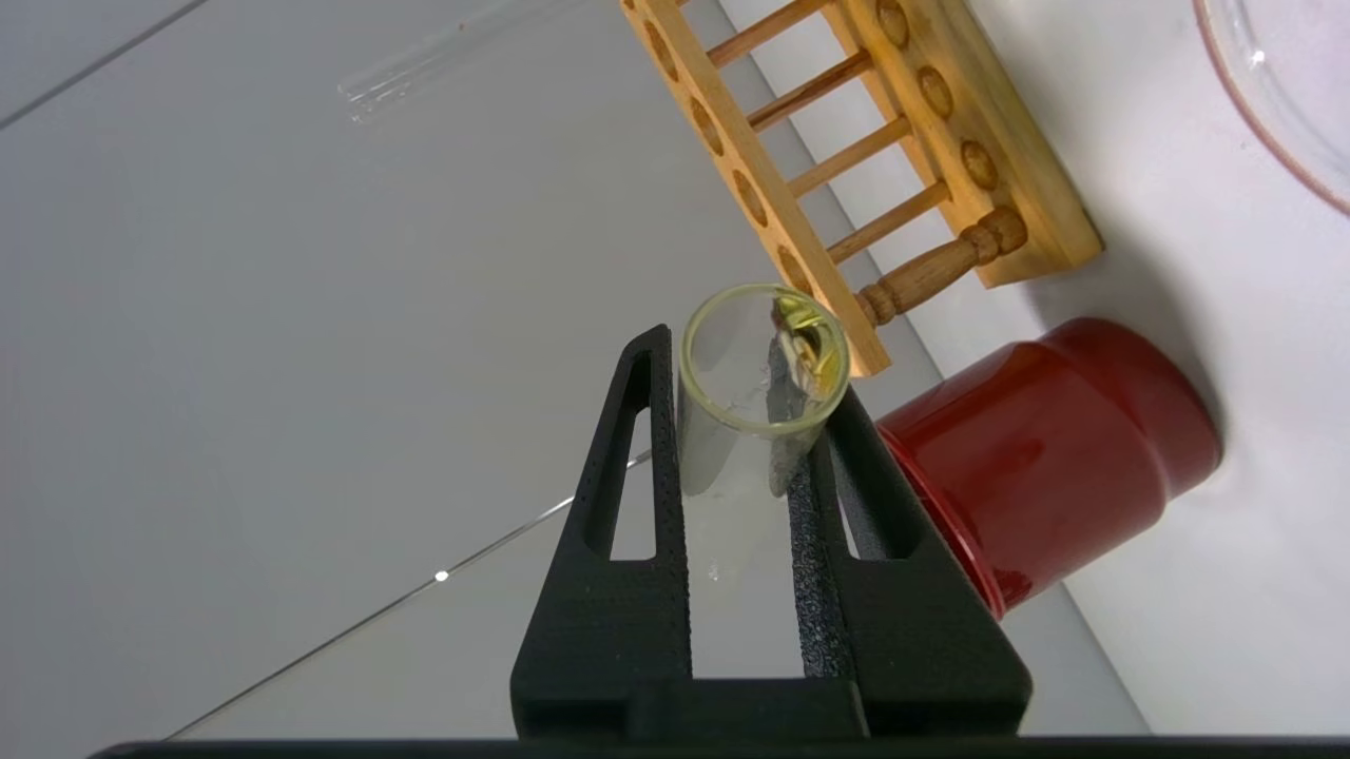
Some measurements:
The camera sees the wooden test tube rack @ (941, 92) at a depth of 237mm.
